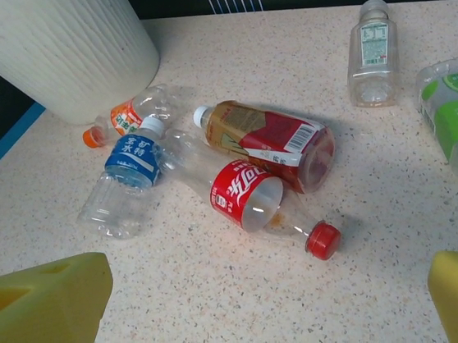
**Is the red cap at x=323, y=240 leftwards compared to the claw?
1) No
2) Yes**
1) No

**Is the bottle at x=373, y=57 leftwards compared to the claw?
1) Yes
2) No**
2) No

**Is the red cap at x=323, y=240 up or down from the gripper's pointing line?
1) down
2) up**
1) down

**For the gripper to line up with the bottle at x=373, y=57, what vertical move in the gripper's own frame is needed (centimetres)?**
0.6 cm up

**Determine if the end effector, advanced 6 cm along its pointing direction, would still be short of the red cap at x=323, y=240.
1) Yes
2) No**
1) Yes

